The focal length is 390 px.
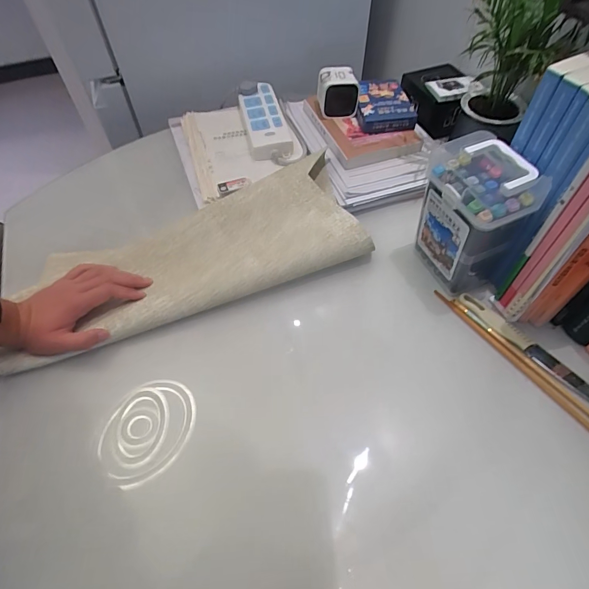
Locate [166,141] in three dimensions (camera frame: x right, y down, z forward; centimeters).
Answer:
(-26.0, -31.1, 78.6)

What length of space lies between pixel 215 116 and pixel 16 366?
0.581 meters

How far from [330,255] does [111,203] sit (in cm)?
48.3

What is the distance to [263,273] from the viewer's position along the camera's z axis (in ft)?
1.733

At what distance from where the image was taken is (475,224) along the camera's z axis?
430mm

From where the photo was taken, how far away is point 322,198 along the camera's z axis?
589 mm

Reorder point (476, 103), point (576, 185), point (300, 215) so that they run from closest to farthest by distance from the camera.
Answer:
point (576, 185)
point (300, 215)
point (476, 103)

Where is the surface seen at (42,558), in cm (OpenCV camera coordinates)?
(-26.6, 27.8, 40.6)

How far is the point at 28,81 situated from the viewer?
7.194ft

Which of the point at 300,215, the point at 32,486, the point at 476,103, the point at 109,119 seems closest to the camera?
the point at 32,486

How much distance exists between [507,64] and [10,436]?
825mm

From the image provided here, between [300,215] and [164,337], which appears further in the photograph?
[300,215]

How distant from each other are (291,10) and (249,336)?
1.743 ft

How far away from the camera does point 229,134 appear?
0.776m

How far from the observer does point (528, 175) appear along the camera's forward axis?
16.53 inches

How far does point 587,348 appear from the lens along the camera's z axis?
0.490m

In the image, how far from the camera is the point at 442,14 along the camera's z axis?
1032 millimetres

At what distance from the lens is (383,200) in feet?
2.115

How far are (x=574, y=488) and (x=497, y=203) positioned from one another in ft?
1.053

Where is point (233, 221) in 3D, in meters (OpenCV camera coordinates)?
(-0.093, -0.111, 0.586)

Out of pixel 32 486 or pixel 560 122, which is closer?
pixel 560 122

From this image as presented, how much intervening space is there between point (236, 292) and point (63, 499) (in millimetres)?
313

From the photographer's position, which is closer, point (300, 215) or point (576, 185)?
point (576, 185)
